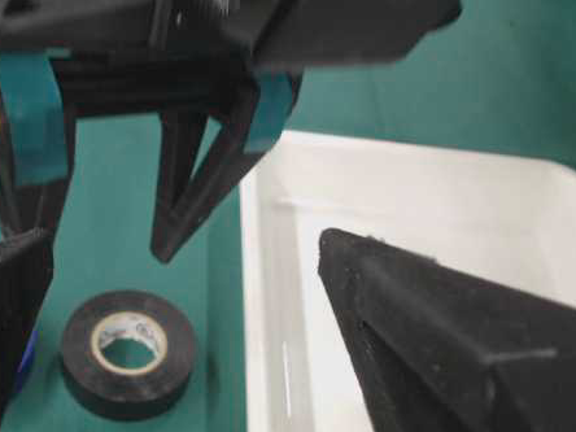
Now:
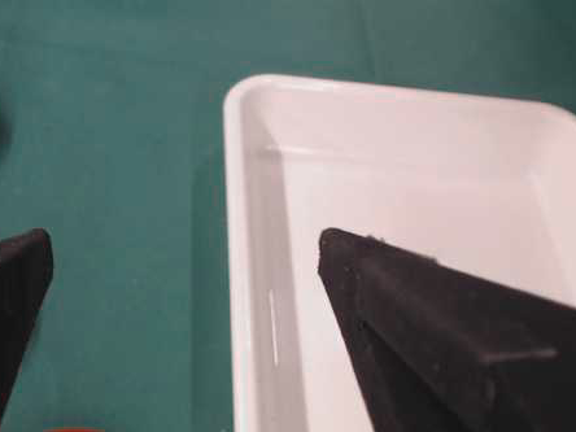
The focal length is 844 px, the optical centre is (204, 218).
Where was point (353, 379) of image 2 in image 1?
[364, 426]
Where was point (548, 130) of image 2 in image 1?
[552, 187]
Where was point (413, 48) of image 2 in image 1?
[421, 107]
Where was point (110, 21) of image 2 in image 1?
hidden
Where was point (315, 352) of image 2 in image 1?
[327, 399]
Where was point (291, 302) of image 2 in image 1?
[303, 351]
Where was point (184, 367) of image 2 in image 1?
[200, 412]
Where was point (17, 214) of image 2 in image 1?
hidden
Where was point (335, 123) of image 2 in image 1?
[346, 178]
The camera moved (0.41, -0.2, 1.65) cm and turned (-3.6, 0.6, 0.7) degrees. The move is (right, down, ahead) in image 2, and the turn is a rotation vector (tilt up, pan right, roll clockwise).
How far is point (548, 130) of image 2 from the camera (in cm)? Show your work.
Same point in image 1: (552, 187)
Lens distortion: small
Without the rotation = (552, 187) rotated by (3.6, -0.6, -0.7) degrees = (542, 130)
Parallax in x = 542 − 548 = -6 px, too small to triangulate
Depth ≈ 49.6 cm
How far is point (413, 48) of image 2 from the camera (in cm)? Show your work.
Same point in image 1: (421, 107)
Lens distortion: small
Without the rotation = (421, 107) rotated by (3.6, -0.6, -0.7) degrees = (412, 50)
Parallax in y = 50 − 48 = 2 px, too small to triangulate
Depth ≈ 58.3 cm
